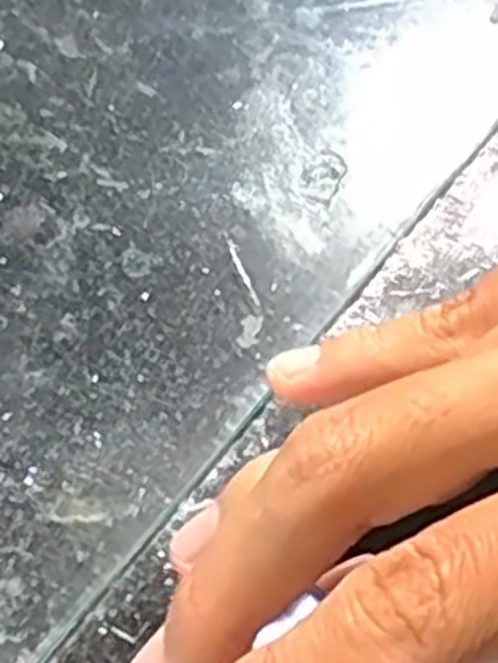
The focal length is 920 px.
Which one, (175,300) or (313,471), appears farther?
(175,300)

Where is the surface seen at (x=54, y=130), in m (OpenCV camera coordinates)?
(-0.049, -0.051, 0.237)

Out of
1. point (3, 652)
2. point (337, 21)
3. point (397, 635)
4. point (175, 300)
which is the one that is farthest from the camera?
point (337, 21)

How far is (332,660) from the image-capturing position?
0.113m

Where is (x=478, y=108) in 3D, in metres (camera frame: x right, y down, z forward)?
(0.058, -0.056, 0.224)

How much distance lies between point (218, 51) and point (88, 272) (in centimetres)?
6.9

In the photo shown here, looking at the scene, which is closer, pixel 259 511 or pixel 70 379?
pixel 259 511

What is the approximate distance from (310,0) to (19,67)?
7.8 cm

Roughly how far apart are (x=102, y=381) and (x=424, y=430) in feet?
0.346

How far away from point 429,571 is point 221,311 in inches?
4.40

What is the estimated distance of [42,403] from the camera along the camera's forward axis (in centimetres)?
21.0

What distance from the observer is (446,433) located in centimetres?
12.0

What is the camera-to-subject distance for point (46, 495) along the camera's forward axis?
20.4cm

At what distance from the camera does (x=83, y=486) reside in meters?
0.204

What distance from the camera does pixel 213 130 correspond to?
232 mm

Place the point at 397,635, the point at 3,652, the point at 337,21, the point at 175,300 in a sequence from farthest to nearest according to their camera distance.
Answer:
the point at 337,21 → the point at 175,300 → the point at 3,652 → the point at 397,635

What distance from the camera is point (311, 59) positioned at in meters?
0.235

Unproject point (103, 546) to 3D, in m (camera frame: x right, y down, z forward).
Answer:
(-0.030, 0.044, 0.199)

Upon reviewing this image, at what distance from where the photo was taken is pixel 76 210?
0.747 ft

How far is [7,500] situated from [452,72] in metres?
0.147

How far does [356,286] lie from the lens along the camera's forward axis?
211mm

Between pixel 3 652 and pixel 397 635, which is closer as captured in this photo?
pixel 397 635
